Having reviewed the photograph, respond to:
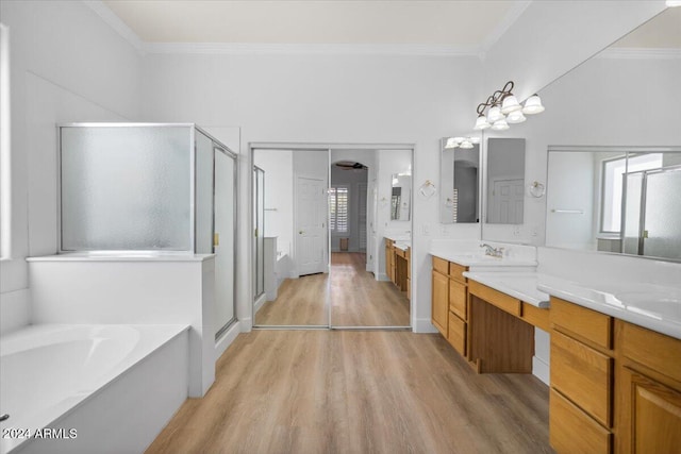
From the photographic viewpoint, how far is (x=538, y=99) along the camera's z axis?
2.43 metres

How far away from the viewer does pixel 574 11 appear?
2.16 m

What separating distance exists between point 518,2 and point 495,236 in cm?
207

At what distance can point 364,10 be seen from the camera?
2752mm

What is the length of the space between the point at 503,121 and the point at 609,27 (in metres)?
1.06

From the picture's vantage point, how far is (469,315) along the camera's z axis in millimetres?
2504

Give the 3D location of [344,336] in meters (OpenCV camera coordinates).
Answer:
(0.04, 1.13, 3.24)

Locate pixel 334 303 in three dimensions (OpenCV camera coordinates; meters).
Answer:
(-0.08, 1.04, 4.25)

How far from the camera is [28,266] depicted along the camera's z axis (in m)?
2.10

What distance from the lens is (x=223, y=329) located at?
9.93ft

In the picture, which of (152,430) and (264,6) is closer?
(152,430)

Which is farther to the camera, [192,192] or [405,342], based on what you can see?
[405,342]

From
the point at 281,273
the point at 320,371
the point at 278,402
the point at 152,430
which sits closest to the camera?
the point at 152,430

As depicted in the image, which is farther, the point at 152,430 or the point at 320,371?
the point at 320,371

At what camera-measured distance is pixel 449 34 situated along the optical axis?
315 cm

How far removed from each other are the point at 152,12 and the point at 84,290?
246 cm

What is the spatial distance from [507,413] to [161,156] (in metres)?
2.94

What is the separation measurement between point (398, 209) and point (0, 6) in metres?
4.42

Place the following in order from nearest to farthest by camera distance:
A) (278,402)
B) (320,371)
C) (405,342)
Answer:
1. (278,402)
2. (320,371)
3. (405,342)

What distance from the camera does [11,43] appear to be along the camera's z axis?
76.9 inches

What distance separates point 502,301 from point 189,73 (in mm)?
3644

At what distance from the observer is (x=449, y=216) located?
11.2 feet

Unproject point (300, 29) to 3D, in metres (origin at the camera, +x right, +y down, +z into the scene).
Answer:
(-0.39, -1.92, 3.05)
